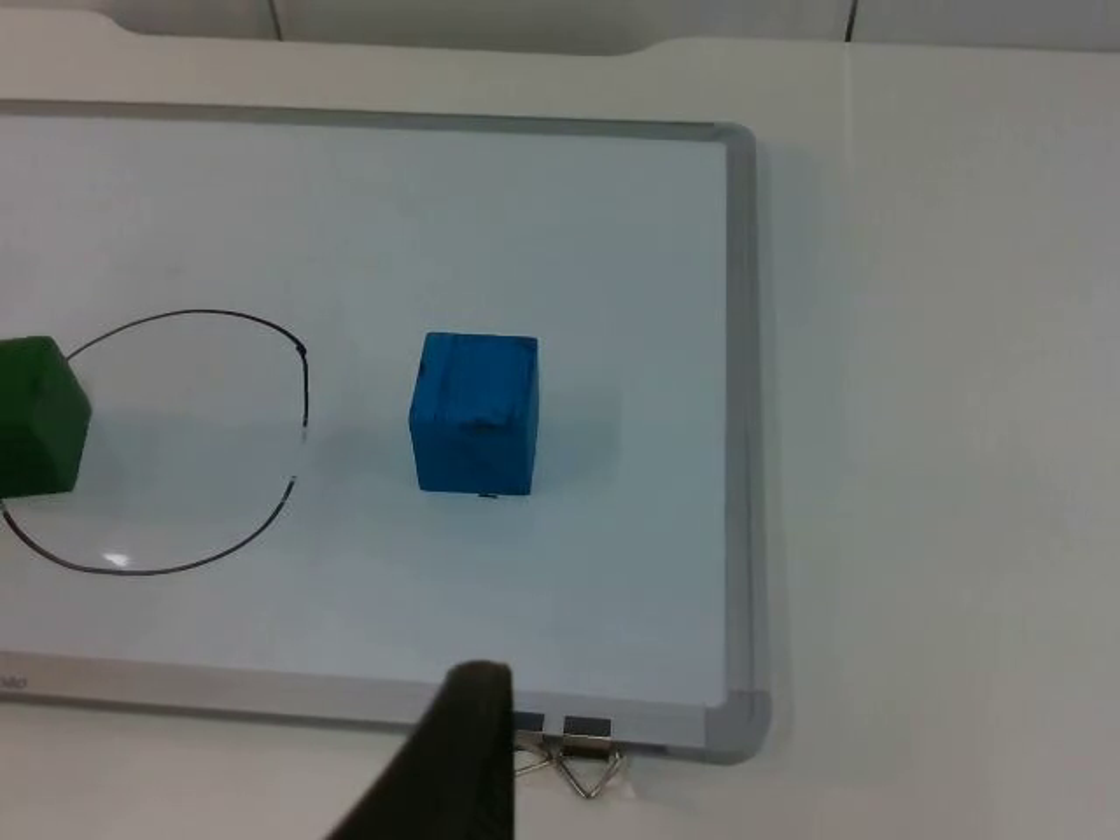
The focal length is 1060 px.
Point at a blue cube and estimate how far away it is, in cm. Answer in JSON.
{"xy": [476, 398], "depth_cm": 42.9}
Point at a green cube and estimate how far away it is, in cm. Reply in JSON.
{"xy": [44, 403], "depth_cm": 44.1}
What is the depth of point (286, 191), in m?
0.602
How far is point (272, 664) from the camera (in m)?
0.414
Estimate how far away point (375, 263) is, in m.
0.561
